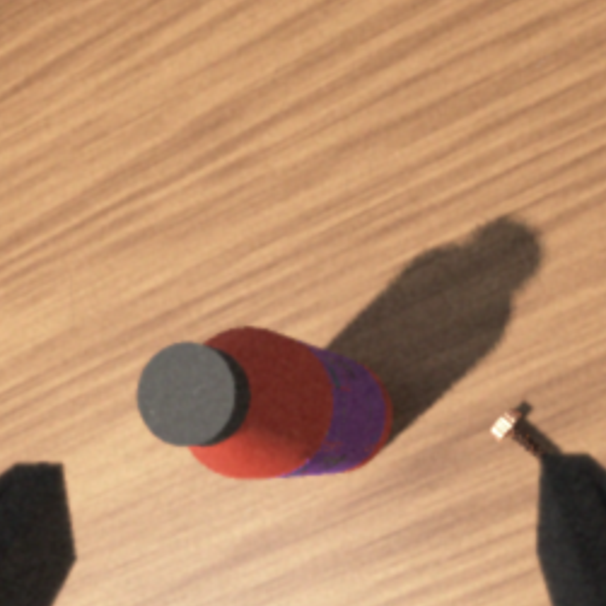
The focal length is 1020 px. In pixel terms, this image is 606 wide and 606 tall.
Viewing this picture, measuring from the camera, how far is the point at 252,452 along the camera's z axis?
317 millimetres

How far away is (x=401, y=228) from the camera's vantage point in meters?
0.450

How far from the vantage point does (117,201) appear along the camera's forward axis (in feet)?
1.616

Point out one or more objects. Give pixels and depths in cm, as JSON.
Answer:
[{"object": "bottle", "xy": [264, 406], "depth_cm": 31.0}, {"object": "bolt", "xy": [515, 433], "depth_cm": 41.4}]

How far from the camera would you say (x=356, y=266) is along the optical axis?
454 millimetres

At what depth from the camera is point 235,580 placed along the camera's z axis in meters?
0.449

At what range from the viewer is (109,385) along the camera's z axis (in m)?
0.481

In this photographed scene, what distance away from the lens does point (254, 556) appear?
0.448 m
